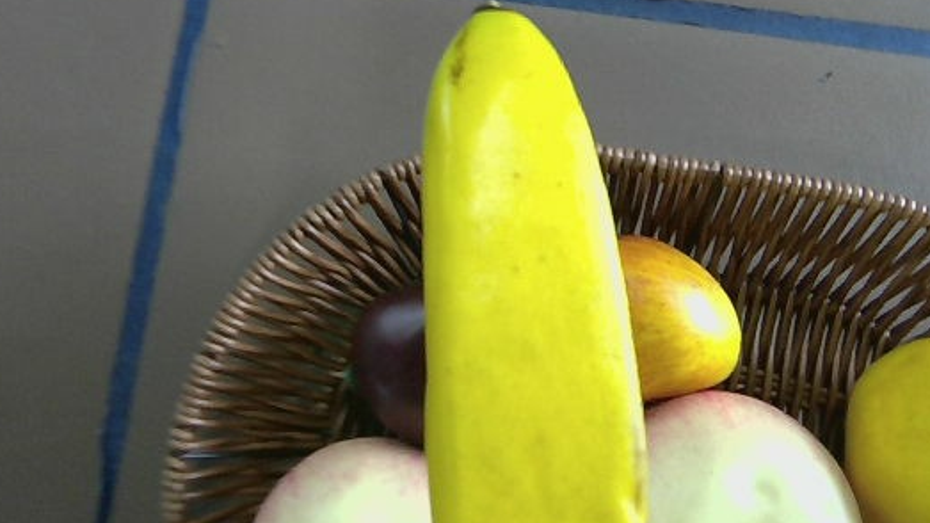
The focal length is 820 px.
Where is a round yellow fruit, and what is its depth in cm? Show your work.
Position in the image: (683, 315)
Endpoints: (672, 247), (695, 391)
Size in pixels = √((695 − 672)² + (391 − 247)²) = 146 px
True size ≈ 4.4 cm
Distance from the camera = focal length × true size / size in pixels = 820 × 4.4 / 146 = 24.7 cm
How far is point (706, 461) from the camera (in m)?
0.22
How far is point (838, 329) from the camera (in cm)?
28.5
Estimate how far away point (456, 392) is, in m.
0.11
